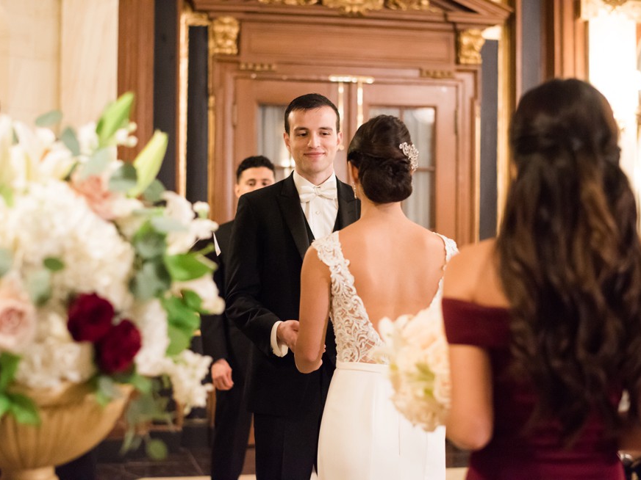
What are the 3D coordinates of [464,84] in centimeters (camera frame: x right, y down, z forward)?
(119, -129, 713)

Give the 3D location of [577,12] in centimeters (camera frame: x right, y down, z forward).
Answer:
(211, -187, 711)

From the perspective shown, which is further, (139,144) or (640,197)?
(640,197)

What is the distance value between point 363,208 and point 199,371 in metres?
1.13

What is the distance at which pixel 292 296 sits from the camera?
3.16 m

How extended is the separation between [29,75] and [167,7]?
1236 millimetres

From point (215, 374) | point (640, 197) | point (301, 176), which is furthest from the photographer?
point (640, 197)

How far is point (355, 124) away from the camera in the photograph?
6.98 m

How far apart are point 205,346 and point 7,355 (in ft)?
9.99

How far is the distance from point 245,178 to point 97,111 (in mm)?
1879

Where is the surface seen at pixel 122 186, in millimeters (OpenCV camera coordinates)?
(-350, -96, 1520)

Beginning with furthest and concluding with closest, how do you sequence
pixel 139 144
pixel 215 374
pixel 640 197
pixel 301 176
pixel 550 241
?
1. pixel 640 197
2. pixel 139 144
3. pixel 215 374
4. pixel 301 176
5. pixel 550 241

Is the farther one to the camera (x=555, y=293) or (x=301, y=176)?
(x=301, y=176)

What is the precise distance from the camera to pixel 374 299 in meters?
2.51

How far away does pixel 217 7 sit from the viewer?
6613mm

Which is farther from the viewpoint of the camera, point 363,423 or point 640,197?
point 640,197

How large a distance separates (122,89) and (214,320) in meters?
2.62

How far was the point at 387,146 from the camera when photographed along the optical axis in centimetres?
255

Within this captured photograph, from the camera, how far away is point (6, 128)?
5.04 feet

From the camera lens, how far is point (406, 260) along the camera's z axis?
8.25 feet

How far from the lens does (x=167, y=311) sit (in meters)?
1.59

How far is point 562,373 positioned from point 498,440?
223mm

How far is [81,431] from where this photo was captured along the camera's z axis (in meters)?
1.50
